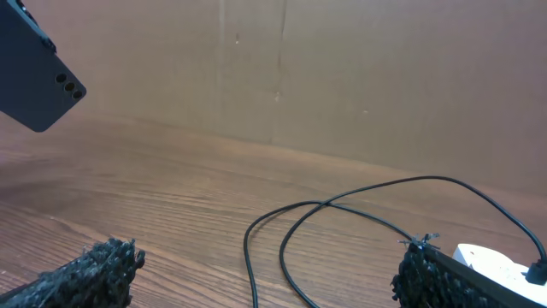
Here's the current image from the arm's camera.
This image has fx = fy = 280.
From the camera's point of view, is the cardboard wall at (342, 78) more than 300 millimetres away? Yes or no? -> yes
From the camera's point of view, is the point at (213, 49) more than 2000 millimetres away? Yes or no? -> no
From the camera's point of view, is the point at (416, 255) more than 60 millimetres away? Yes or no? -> yes
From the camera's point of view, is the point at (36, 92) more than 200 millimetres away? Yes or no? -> yes
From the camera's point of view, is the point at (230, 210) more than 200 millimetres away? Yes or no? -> yes
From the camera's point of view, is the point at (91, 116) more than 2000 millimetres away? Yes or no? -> no
